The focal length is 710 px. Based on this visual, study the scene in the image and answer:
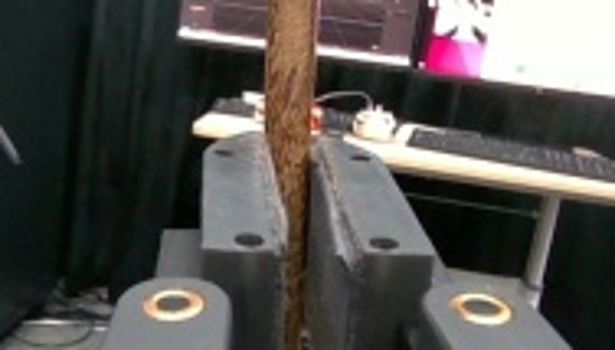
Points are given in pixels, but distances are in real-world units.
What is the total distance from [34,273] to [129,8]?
814 mm

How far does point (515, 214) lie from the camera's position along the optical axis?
6.449 ft

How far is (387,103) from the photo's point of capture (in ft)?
6.631

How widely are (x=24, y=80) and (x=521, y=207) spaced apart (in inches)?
51.98

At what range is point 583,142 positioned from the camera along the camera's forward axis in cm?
202.8

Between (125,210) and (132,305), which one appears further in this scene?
(125,210)

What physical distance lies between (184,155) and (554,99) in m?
1.045

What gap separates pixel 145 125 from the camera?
6.875 feet

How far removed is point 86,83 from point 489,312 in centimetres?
213.0

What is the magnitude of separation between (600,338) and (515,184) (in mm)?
929

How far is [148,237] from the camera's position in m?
2.165

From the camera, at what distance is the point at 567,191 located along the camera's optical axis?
4.828ft

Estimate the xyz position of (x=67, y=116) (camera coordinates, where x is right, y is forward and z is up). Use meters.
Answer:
(-0.698, 1.994, 0.170)

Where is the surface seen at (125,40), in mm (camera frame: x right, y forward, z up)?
(-539, 2051, 395)

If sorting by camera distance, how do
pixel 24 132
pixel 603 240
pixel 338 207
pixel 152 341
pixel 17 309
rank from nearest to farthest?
pixel 152 341 → pixel 338 207 → pixel 24 132 → pixel 17 309 → pixel 603 240

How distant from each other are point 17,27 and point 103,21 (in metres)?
0.454

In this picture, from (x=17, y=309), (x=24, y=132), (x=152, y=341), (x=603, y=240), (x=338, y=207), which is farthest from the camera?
(x=603, y=240)

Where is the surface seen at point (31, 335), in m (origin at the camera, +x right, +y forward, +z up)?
(-0.796, 1.967, -0.462)

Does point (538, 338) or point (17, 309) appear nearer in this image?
point (538, 338)

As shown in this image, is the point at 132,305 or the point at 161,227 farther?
the point at 161,227

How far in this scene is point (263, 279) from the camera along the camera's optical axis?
0.255 feet

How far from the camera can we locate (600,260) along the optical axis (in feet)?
6.933

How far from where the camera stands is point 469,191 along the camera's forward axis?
6.433ft
